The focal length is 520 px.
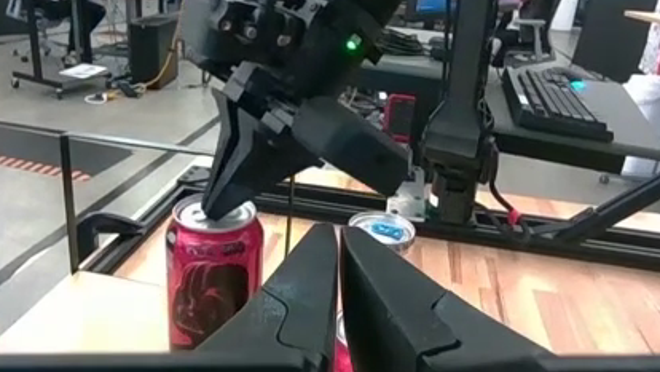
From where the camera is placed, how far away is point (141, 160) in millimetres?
2882

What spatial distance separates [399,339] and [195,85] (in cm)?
463.0

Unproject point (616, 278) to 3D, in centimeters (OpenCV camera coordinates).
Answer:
(33.4, 10.8, 63.7)

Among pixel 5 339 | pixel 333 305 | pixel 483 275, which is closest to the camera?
pixel 333 305

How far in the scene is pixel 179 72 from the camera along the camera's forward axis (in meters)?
4.725

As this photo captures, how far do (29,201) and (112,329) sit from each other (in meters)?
2.320

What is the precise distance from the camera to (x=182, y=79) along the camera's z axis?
14.974 feet

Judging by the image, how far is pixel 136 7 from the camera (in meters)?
4.416

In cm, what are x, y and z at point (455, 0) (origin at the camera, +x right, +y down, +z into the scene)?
(14.0, -21.0, 58.4)

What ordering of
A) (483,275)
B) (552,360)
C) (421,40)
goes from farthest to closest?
(421,40) > (483,275) > (552,360)

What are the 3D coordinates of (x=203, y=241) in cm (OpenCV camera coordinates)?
(-8.3, 3.6, 33.3)

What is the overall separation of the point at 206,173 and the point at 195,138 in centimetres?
262.7

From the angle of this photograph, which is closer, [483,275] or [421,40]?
[483,275]

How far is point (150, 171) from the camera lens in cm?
276.0

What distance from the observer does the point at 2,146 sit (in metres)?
2.898

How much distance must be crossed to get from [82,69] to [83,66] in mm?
114

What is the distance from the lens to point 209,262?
337 mm

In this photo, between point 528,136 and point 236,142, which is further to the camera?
point 528,136

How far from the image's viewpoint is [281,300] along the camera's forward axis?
0.071m

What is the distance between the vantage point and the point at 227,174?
0.315m

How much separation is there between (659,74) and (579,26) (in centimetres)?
160.8

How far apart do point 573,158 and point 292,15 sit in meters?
0.779
